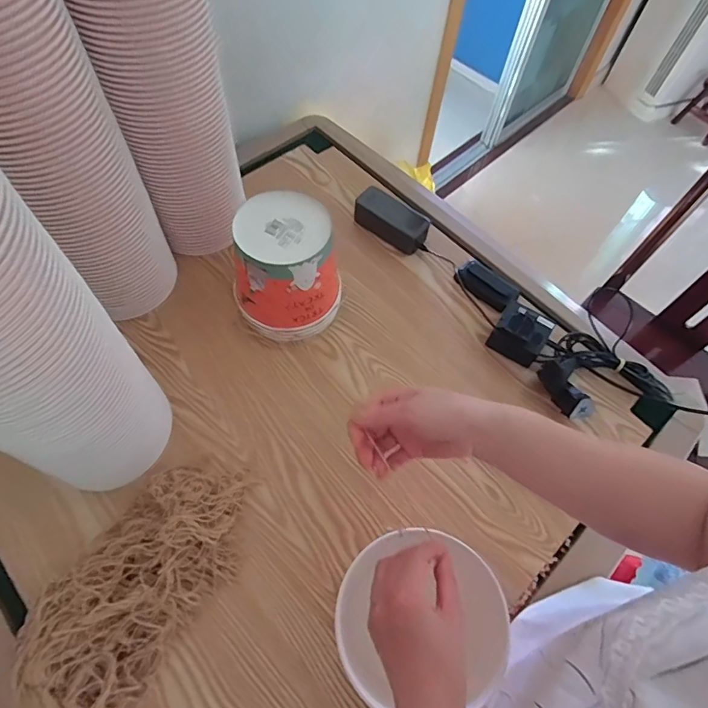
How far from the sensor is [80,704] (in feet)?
1.539

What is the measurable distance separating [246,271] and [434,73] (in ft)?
4.404

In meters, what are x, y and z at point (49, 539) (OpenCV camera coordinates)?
(-0.365, 0.223, 0.566)

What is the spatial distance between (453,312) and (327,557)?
42.2 centimetres

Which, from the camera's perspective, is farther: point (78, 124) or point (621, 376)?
point (621, 376)

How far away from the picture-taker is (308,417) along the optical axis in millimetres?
672

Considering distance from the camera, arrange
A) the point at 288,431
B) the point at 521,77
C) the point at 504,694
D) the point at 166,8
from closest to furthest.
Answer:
the point at 504,694 < the point at 166,8 < the point at 288,431 < the point at 521,77

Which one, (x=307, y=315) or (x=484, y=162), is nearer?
(x=307, y=315)

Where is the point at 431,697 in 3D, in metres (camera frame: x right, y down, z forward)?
(0.054, 0.238, 0.327)

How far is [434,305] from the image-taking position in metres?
0.778

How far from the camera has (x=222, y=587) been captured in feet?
1.830

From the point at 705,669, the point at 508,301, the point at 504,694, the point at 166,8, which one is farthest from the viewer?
the point at 508,301

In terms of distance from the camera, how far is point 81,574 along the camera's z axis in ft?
1.695

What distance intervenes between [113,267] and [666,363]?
128.8 centimetres

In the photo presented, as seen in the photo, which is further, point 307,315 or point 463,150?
point 463,150

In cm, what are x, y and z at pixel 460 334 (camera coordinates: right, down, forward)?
(17.1, -3.1, 75.9)

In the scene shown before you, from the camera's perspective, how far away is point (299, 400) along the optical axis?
68.3cm

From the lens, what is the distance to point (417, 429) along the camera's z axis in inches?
15.95

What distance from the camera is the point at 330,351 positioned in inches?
28.62

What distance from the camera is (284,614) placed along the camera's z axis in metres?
0.556

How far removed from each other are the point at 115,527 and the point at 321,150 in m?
0.746

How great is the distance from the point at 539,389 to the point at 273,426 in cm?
40.2

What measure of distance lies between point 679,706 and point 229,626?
45.6 centimetres
